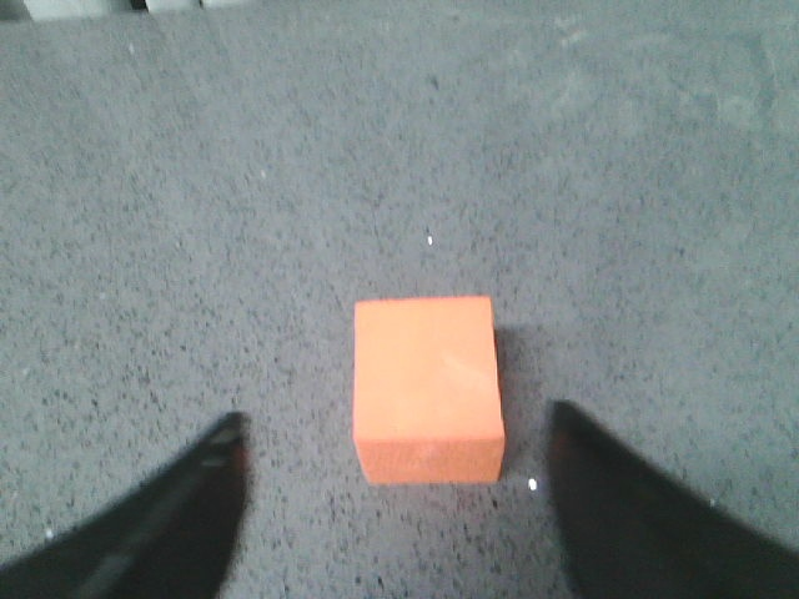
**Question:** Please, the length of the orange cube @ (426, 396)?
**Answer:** 0.08 meters

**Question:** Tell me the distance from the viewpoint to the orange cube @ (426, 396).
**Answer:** 0.24 meters

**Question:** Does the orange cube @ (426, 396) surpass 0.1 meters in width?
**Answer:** nope

